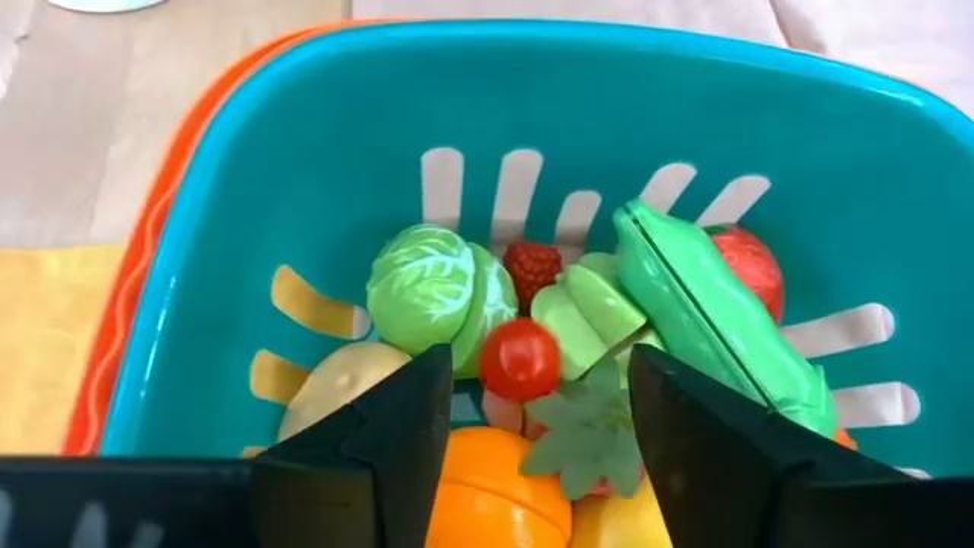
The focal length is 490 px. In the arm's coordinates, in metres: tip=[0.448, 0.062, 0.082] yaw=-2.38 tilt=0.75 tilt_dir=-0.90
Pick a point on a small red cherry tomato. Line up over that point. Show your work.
Small red cherry tomato: pixel (519, 361)
Where the gripper would land: (515, 395)
Gap right in the image ≈ 0.000 m
Gap up in the image ≈ 0.009 m
Image right, in the arm's axes = (cos(yaw), sin(yaw)) = (cos(-2.38), sin(-2.38)) = (-0.724, -0.690)
Image up, in the arm's axes = (-sin(yaw), cos(yaw)) = (0.690, -0.724)
Move = gap right · image right + gap up · image up = 0.000 · (-0.724, -0.690) + 0.009 · (0.690, -0.724) = (0.006, -0.007) m
Target = tip + move = (0.448, 0.062) + (0.006, -0.007) = (0.454, 0.055) m
Distance to move = √(0.006² + (-0.007)²) = 0.009 m
Already lined up (within 0.02 m)? 0.009 < 0.02, so yes
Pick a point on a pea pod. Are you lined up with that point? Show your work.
Pea pod: pixel (716, 323)
Where the gripper would land: (515, 395)
Gap right in the image ≈ 0.060 m
Gap up in the image ≈ 0.021 m
Image right, in the arm's axes = (cos(yaw), sin(yaw)) = (cos(-2.38), sin(-2.38)) = (-0.724, -0.690)
Image up, in the arm's axes = (-sin(yaw), cos(yaw)) = (0.690, -0.724)
Move = gap right · image right + gap up · image up = 0.060 · (-0.724, -0.690) + 0.021 · (0.690, -0.724) = (-0.029, -0.057) m
Target = tip + move = (0.448, 0.062) + (-0.029, -0.057) = (0.419, 0.005) m
Distance to move = √((-0.029)² + (-0.057)²) = 0.064 m
Lined up (within 0.02 m)? 0.064 ≥ 0.02, so no
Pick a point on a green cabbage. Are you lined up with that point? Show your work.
Green cabbage: pixel (423, 286)
Where the gripper would land: (515, 395)
Gap right in the image ≈ -0.029 m
Gap up in the image ≈ 0.035 m
Image right, in the arm's axes = (cos(yaw), sin(yaw)) = (cos(-2.38), sin(-2.38)) = (-0.724, -0.690)
Image up, in the arm's axes = (-sin(yaw), cos(yaw)) = (0.690, -0.724)
Move = gap right · image right + gap up · image up = -0.029 · (-0.724, -0.690) + 0.035 · (0.690, -0.724) = (0.045, -0.005) m
Target = tip + move = (0.448, 0.062) + (0.045, -0.005) = (0.493, 0.057) m
Distance to move = √(0.045² + (-0.005)²) = 0.045 m
Lined up (within 0.02 m)? 0.045 ≥ 0.02, so no
